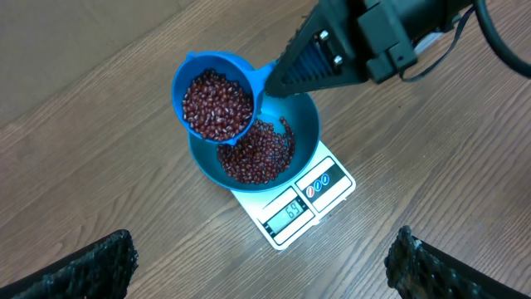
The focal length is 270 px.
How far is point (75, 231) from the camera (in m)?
0.41
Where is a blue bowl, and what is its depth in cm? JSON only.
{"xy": [229, 65], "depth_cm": 24.8}
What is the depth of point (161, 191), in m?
0.42
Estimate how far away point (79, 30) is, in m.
0.45
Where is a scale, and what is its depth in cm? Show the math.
Location: (286, 208)
Endpoints: (255, 223), (336, 159)
Apparent span = sqrt((336 - 255)**2 + (223 - 159)**2) = 103 px
True span ~ 15.2 cm
Depth = focal length * true span / apparent span = 270 * 15.2 / 103 = 39.8 cm
